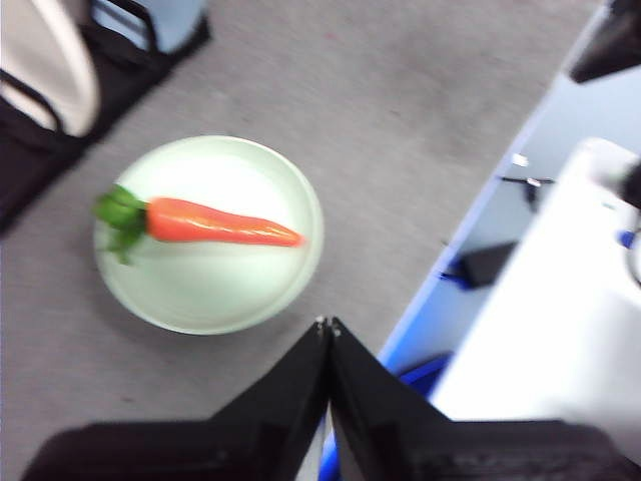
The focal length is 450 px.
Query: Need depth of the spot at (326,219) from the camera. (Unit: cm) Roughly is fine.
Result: 46 cm
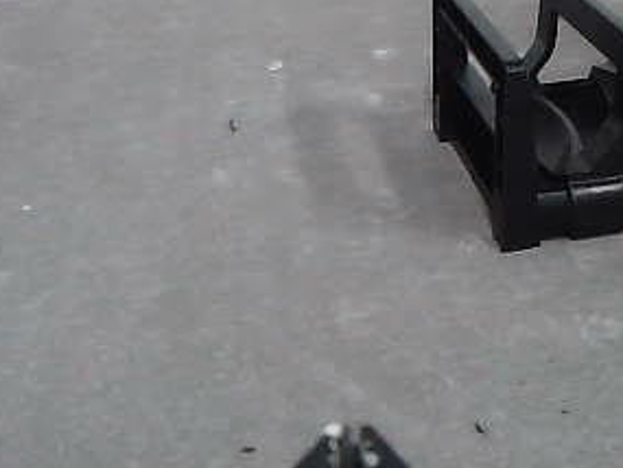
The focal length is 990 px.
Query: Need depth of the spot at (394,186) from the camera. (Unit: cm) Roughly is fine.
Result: 44 cm
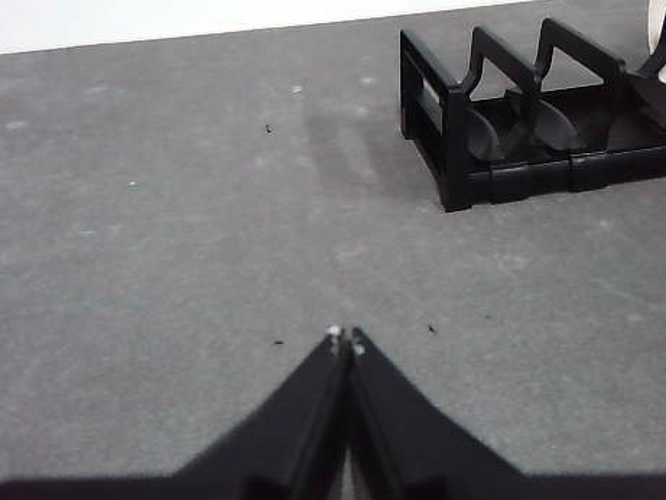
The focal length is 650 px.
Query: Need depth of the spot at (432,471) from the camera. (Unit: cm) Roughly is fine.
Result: 8 cm
